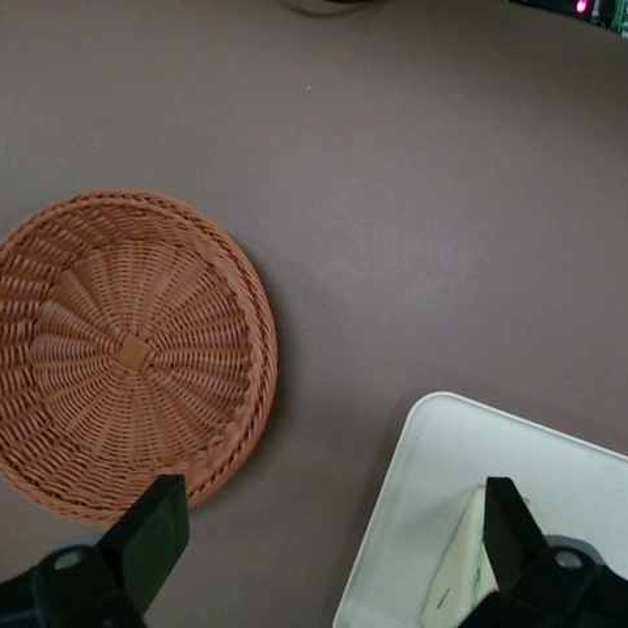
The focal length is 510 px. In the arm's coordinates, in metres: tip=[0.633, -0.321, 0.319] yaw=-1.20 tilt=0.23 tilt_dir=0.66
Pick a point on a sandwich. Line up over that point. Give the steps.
Sandwich: pixel (458, 576)
Spot straight below the gripper: (385, 393)
Gap right in the image ≈ 0.061 m
Gap up in the image ≈ -0.155 m
Image right, in the arm's axes = (cos(yaw), sin(yaw)) = (cos(-1.20), sin(-1.20)) = (0.362, -0.932)
Image up, in the arm's axes = (-sin(yaw), cos(yaw)) = (0.932, 0.362)
Move = gap right * image right + gap up * image up = 0.061 * (0.362, -0.932) + (-0.155) * (0.932, 0.362) = (-0.122, -0.113) m
New position = tip + move = (0.633, -0.321) + (-0.122, -0.113) = (0.511, -0.434) m
Distance to move = sqrt((-0.122)^2 + (-0.113)^2) = 0.166 m
Lined up before moving (within 0.02 m)? 0.166 >= 0.02, so no
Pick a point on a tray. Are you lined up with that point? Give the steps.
Tray: pixel (610, 497)
Spot straight below the gripper: (385, 393)
Gap right in the image ≈ 0.202 m
Gap up in the image ≈ -0.097 m
Image right, in the arm's axes = (cos(yaw), sin(yaw)) = (cos(-1.20), sin(-1.20)) = (0.362, -0.932)
Image up, in the arm's axes = (-sin(yaw), cos(yaw)) = (0.932, 0.362)
Move = gap right * image right + gap up * image up = 0.202 * (0.362, -0.932) + (-0.097) * (0.932, 0.362) = (-0.017, -0.223) m
New position = tip + move = (0.633, -0.321) + (-0.017, -0.223) = (0.616, -0.544) m
Distance to move = sqrt((-0.017)^2 + (-0.223)^2) = 0.224 m
Lined up (within 0.02 m)? 0.224 >= 0.02, so no
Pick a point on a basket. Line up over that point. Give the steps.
Basket: pixel (114, 353)
Spot straight below the gripper: (385, 393)
Gap right in the image ≈ -0.255 m
Gap up in the image ≈ 0.040 m
Image right, in the arm's axes = (cos(yaw), sin(yaw)) = (cos(-1.20), sin(-1.20)) = (0.362, -0.932)
Image up, in the arm's axes = (-sin(yaw), cos(yaw)) = (0.932, 0.362)
Move = gap right * image right + gap up * image up = -0.255 * (0.362, -0.932) + 0.040 * (0.932, 0.362) = (-0.055, 0.252) m
New position = tip + move = (0.633, -0.321) + (-0.055, 0.252) = (0.578, -0.069) m
Distance to move = sqrt((-0.055)^2 + 0.252^2) = 0.258 m
Lined up before moving (within 0.02 m)? 0.258 >= 0.02, so no
